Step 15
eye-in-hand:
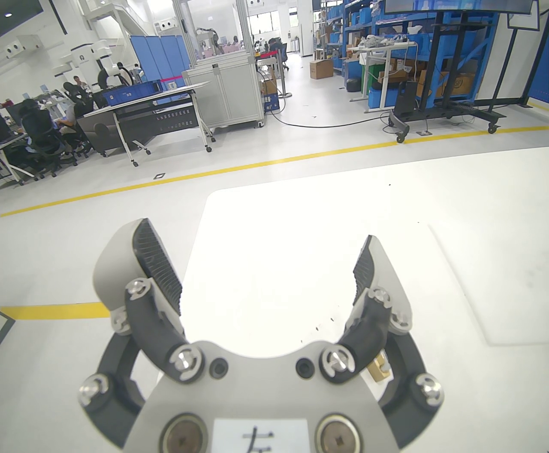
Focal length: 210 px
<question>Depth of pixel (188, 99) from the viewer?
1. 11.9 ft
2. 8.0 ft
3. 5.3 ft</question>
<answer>2. 8.0 ft</answer>
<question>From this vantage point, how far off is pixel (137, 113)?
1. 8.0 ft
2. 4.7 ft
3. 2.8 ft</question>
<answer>1. 8.0 ft</answer>
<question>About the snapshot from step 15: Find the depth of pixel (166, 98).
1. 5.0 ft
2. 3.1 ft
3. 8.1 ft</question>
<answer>3. 8.1 ft</answer>
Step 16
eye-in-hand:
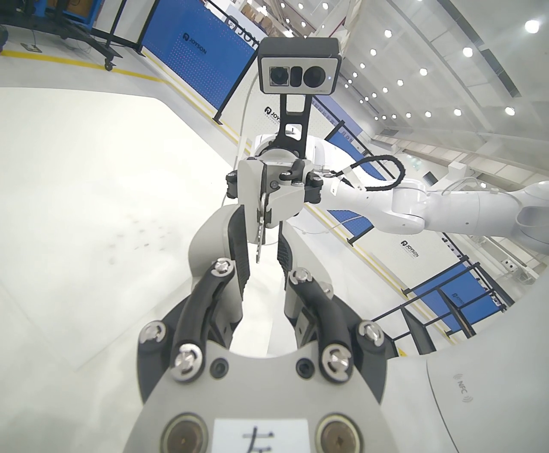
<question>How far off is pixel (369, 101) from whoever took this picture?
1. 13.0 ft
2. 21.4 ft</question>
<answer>2. 21.4 ft</answer>
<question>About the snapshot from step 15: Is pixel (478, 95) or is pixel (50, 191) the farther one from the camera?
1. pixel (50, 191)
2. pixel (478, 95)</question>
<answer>1. pixel (50, 191)</answer>
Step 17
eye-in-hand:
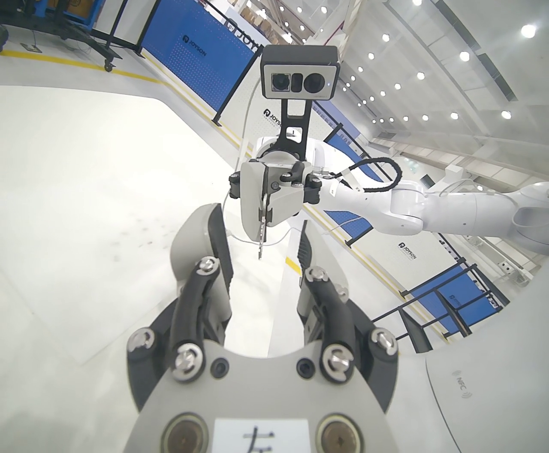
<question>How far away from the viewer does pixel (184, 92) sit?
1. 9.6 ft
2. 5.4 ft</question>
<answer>1. 9.6 ft</answer>
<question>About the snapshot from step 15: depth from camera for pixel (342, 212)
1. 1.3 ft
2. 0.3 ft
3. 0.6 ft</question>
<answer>1. 1.3 ft</answer>
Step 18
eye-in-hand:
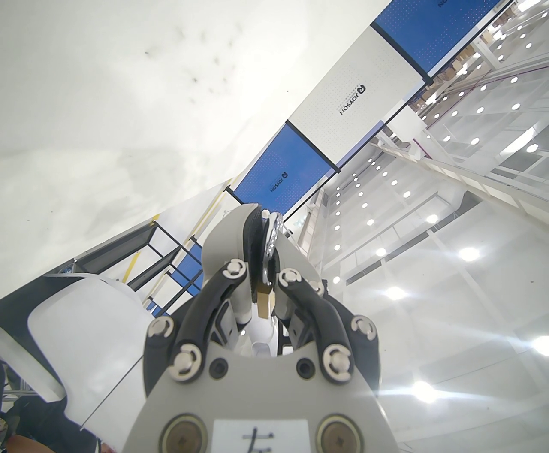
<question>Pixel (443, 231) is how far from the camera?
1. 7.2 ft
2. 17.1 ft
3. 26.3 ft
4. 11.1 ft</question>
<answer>3. 26.3 ft</answer>
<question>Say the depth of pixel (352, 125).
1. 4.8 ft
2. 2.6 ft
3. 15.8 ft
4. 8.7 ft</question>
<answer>4. 8.7 ft</answer>
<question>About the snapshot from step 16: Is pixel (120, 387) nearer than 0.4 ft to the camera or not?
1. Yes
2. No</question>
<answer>2. No</answer>
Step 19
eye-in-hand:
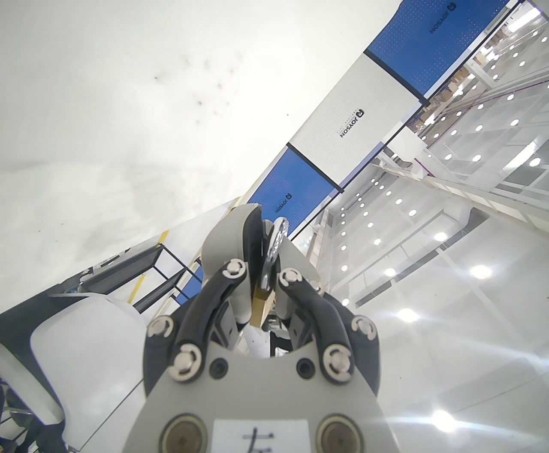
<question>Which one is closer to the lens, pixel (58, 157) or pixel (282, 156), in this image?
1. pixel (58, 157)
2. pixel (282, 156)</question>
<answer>1. pixel (58, 157)</answer>
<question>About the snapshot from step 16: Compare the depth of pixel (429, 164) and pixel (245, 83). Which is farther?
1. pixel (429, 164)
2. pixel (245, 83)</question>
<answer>1. pixel (429, 164)</answer>
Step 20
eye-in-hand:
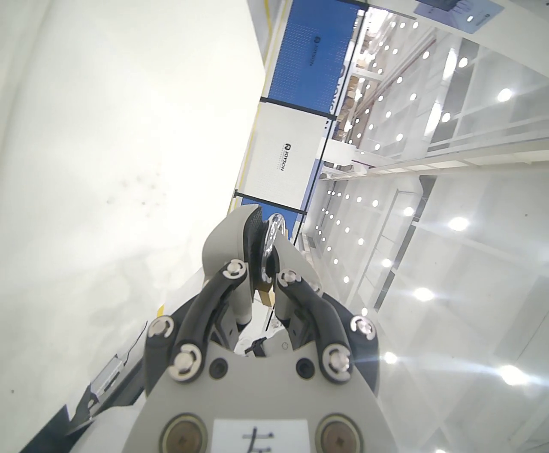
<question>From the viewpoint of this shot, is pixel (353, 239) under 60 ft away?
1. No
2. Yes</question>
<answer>2. Yes</answer>
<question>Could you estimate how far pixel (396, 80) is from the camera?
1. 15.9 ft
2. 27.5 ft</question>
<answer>2. 27.5 ft</answer>
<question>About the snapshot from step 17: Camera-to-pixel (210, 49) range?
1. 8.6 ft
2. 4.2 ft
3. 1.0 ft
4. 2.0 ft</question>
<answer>1. 8.6 ft</answer>
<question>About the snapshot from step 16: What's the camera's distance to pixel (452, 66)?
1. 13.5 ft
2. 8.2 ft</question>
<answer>1. 13.5 ft</answer>
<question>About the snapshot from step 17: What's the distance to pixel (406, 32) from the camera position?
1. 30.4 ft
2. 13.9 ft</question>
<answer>2. 13.9 ft</answer>
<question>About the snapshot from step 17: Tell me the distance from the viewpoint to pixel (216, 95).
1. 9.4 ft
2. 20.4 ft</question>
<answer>1. 9.4 ft</answer>
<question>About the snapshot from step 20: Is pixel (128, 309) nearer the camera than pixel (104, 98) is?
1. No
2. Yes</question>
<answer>1. No</answer>
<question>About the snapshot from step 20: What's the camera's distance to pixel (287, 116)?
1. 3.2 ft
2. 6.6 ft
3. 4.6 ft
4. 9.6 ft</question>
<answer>4. 9.6 ft</answer>
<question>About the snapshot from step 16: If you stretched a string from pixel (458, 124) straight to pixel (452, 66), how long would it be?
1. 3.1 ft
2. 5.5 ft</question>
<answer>2. 5.5 ft</answer>
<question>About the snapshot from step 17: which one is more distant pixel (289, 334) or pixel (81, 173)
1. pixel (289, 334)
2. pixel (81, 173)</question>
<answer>1. pixel (289, 334)</answer>
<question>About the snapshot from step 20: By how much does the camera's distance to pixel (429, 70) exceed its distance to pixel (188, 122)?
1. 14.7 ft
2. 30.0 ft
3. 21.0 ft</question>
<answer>3. 21.0 ft</answer>
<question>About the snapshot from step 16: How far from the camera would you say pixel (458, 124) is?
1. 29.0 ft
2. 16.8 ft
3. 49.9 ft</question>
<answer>2. 16.8 ft</answer>
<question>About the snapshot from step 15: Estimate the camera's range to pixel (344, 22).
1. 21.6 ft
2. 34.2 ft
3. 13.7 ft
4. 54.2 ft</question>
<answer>3. 13.7 ft</answer>
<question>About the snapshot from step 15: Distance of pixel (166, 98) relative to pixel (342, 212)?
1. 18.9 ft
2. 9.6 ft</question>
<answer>2. 9.6 ft</answer>
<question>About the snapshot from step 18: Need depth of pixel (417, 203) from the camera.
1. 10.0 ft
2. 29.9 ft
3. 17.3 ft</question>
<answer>2. 29.9 ft</answer>
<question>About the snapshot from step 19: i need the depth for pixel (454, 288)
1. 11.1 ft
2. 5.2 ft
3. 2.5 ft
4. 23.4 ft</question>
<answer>4. 23.4 ft</answer>
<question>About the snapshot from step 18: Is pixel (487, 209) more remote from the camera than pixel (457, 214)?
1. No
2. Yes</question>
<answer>1. No</answer>
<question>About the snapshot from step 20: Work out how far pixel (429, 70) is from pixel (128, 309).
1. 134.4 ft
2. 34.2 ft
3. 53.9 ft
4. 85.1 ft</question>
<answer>2. 34.2 ft</answer>
